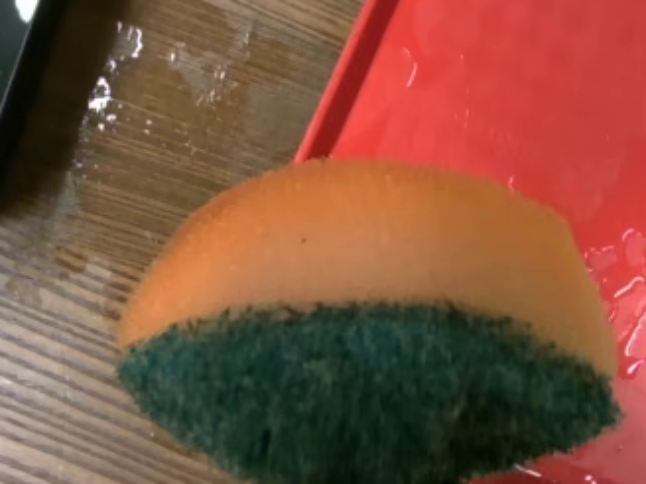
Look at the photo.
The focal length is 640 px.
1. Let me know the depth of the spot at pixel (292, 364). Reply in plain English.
Its depth is about 6.7 centimeters.
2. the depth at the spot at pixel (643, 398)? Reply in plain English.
It's about 29.8 centimeters away.
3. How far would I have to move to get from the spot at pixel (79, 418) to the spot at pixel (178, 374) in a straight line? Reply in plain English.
roughly 23.3 centimeters
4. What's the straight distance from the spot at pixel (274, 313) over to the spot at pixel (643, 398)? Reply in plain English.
About 28.7 centimeters.
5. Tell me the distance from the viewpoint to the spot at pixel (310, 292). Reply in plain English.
Its depth is about 6.7 centimeters.
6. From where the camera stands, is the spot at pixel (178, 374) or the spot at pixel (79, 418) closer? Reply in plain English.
Looks like the spot at pixel (178, 374).
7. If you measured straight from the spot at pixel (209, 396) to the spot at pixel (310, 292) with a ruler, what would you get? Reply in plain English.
Around 1.6 centimeters.
